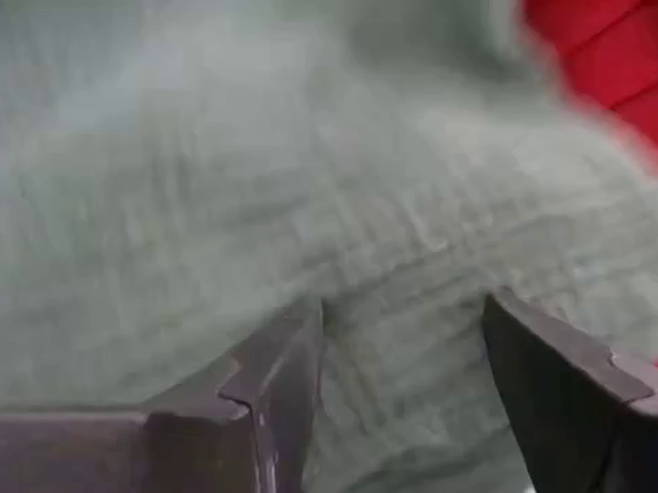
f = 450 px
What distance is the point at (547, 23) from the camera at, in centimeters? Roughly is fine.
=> Approximately 21 centimeters.
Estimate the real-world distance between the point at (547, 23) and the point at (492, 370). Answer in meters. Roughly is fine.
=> Approximately 0.19 meters.
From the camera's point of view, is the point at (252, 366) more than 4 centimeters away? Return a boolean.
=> True
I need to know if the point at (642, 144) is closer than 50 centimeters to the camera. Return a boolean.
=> True
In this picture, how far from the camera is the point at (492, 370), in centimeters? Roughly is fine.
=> Approximately 10 centimeters.
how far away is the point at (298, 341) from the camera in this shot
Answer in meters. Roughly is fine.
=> Approximately 0.08 meters.
